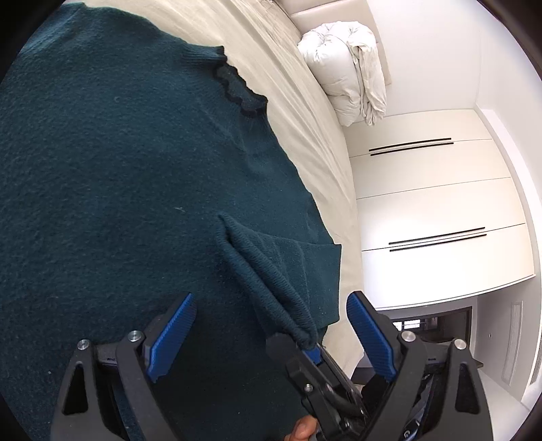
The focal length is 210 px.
**Question:** what depth is point (138,85) at
(Unit: cm)
**Answer:** 9.2

**Question:** How distant is point (138,85) from point (407,132)? (Unit: cm)
**Answer:** 241.5

**Question:** When you look at this picture and think about how far things are from the camera, which would you say is nearer, point (407,132) or point (167,385)?
**Answer:** point (167,385)

**Question:** Along the viewing direction, how far away is point (411,135)? (Unit: cm)
**Answer:** 164.5

**Question:** So how far away from us is point (125,129) in this picture? (Unit: cm)
**Answer:** 9.0

**Question:** Can you measure point (181,304) to point (167,385)? (Unit: cm)
**Answer:** 6.4

**Question:** Which has more distance from the camera: point (181,304) or point (443,294)?
**Answer:** point (443,294)

